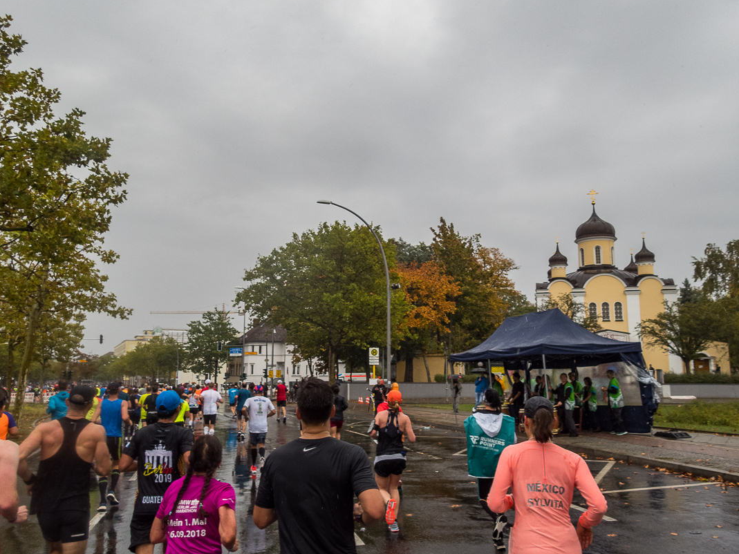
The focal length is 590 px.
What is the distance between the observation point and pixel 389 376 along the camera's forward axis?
24.9 meters

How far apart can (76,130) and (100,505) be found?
36.6 feet

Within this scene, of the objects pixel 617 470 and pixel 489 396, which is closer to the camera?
pixel 489 396

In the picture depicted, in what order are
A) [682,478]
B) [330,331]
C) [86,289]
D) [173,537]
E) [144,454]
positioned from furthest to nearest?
[330,331] → [86,289] → [682,478] → [144,454] → [173,537]

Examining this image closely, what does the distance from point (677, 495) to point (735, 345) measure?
42.3 metres

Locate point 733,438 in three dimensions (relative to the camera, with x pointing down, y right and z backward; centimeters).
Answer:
(454, 1025, -1622)

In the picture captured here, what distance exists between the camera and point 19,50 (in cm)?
1444

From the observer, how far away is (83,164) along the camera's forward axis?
16.8m

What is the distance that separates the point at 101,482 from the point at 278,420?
54.3 feet

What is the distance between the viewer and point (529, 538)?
3.30 metres

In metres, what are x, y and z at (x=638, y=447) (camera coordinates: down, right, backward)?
(4.31, 6.77, -14.55)

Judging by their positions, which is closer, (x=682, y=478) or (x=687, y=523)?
(x=687, y=523)

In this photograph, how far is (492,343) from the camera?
19.8m

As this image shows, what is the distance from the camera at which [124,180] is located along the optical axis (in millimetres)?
18347

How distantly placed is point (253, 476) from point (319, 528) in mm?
8911

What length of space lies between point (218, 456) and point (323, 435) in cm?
100

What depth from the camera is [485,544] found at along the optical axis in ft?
21.8

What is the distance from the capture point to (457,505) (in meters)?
8.73

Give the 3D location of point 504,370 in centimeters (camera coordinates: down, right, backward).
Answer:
(416, 597, -2578)

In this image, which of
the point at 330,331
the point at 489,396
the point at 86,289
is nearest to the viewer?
the point at 489,396

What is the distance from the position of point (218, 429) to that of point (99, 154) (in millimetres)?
11333

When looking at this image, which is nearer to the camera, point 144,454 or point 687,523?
point 144,454

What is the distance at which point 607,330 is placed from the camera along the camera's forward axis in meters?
58.2
